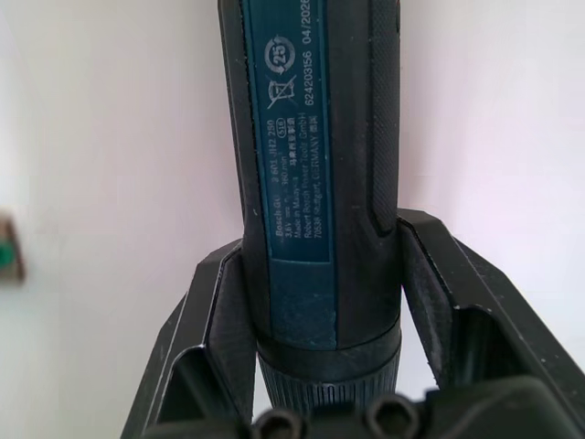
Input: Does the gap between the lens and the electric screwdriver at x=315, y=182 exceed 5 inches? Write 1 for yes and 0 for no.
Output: 0
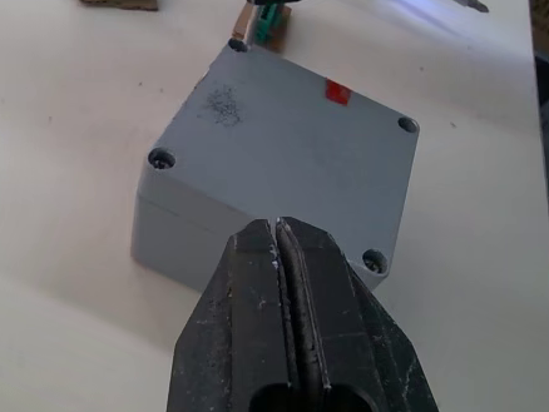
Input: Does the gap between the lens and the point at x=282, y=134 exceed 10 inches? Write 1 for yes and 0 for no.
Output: 0
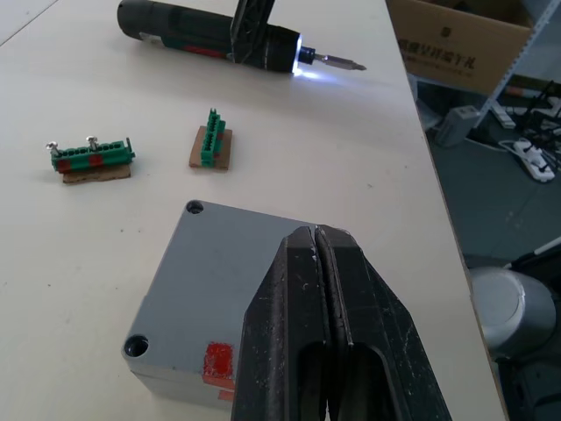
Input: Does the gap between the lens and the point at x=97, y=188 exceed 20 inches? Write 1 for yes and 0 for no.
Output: 0
